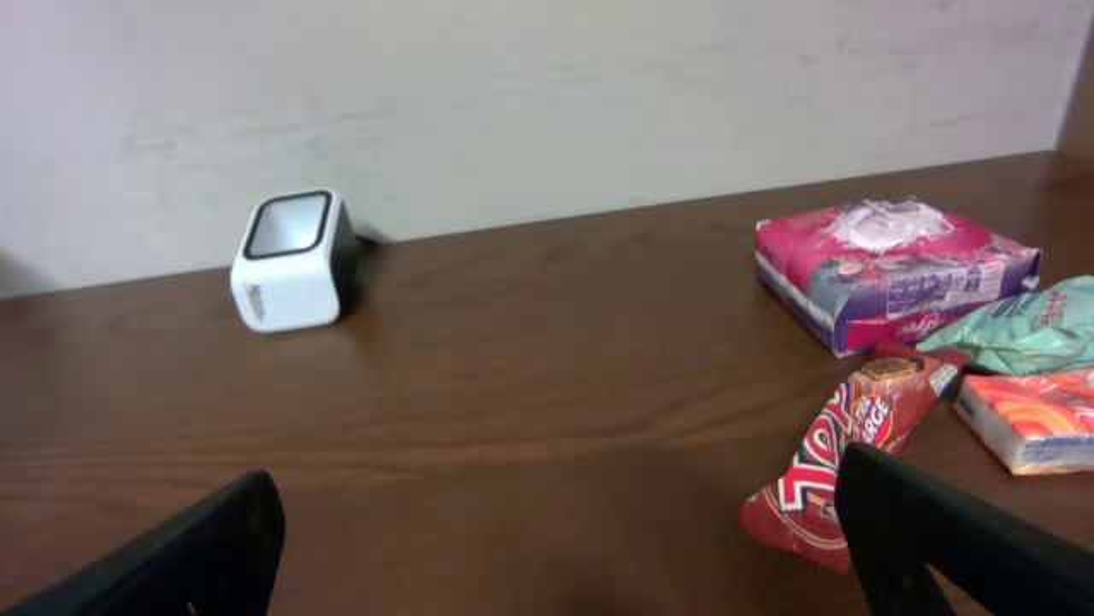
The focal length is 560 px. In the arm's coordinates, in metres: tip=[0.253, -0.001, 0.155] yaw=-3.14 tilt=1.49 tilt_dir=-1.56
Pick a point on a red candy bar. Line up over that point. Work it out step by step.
Red candy bar: at (882, 399)
Going straight down, the gripper lands: below the image
Offset right in the image ≈ 0.164 m
Offset up in the image ≈ 0.167 m
Image right, in the arm's axes = (cos(yaw), sin(yaw)) = (cos(-3.14), sin(-3.14)) = (-1.000, -0.002)
Image up, in the arm's axes = (-sin(yaw), cos(yaw)) = (0.002, -1.000)
Move = offset right × image right + offset up × image up = 0.164 × (-1.000, -0.002) + 0.167 × (0.002, -1.000) = (-0.164, -0.167) m
Goal = tip + move = (0.253, -0.001) + (-0.164, -0.167) = (0.089, -0.168) m
Length of the move = √((-0.164)² + (-0.167)²) = 0.234 m
Lined up before the move (within 0.02 m)? 0.234 ≥ 0.02, so no
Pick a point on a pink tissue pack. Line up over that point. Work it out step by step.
Pink tissue pack: at (879, 267)
Going straight down, the gripper lands: below the image
Offset right in the image ≈ 0.197 m
Offset up in the image ≈ 0.247 m
Image right, in the arm's axes = (cos(yaw), sin(yaw)) = (cos(-3.14), sin(-3.14)) = (-1.000, -0.002)
Image up, in the arm's axes = (-sin(yaw), cos(yaw)) = (0.002, -1.000)
Move = offset right × image right + offset up × image up = 0.197 × (-1.000, -0.002) + 0.247 × (0.002, -1.000) = (-0.197, -0.247) m
Goal = tip + move = (0.253, -0.001) + (-0.197, -0.247) = (0.056, -0.248) m
Length of the move = √((-0.197)² + (-0.247)²) = 0.316 m
Lined up before the move (within 0.02 m)? 0.316 ≥ 0.02, so no
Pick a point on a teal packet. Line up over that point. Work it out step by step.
Teal packet: at (1023, 334)
Going straight down, the gripper lands: below the image
Offset right in the image ≈ 0.246 m
Offset up in the image ≈ 0.188 m
Image right, in the arm's axes = (cos(yaw), sin(yaw)) = (cos(-3.14), sin(-3.14)) = (-1.000, -0.002)
Image up, in the arm's axes = (-sin(yaw), cos(yaw)) = (0.002, -1.000)
Move = offset right × image right + offset up × image up = 0.246 × (-1.000, -0.002) + 0.188 × (0.002, -1.000) = (-0.246, -0.188) m
Goal = tip + move = (0.253, -0.001) + (-0.246, -0.188) = (0.007, -0.189) m
Length of the move = √((-0.246)² + (-0.188)²) = 0.310 m
Lined up before the move (within 0.02 m)? 0.310 ≥ 0.02, so no
